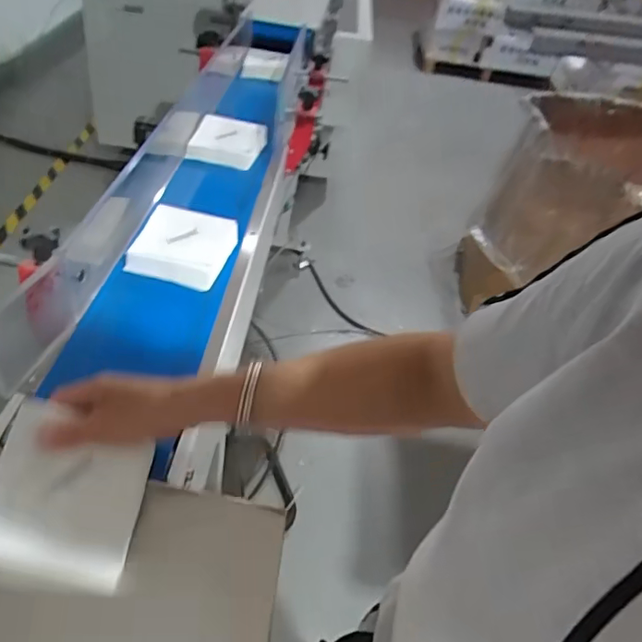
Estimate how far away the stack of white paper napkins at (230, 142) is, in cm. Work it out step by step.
Endpoints: (192, 134), (262, 150)
Actual size: about 13.2 cm
Size in pixels = sqrt((262 - 192)^2 + (150 - 134)^2) = 72 px
Focal length: about 530 px
Distance = focal length * actual size / size in pixels = 530 * 13.2 / 72 = 97.2 cm
